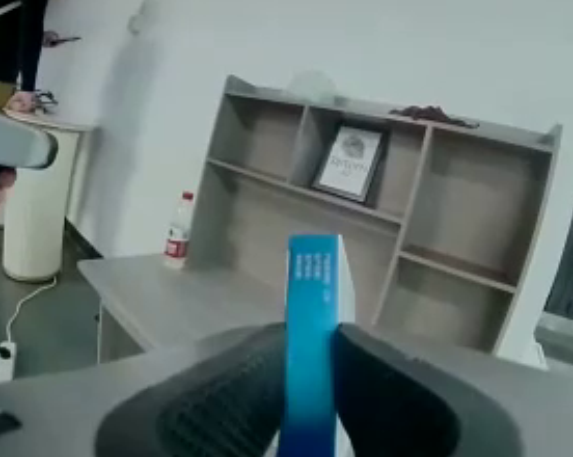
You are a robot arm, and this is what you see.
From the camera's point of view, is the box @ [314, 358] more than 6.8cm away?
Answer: Yep.
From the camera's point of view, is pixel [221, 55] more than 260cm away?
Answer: Nope.
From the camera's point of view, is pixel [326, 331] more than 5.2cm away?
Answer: Yep.
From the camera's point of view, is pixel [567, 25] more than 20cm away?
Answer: Yep.
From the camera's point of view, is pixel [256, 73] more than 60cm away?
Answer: Yep.
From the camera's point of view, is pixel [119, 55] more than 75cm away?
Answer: Yep.
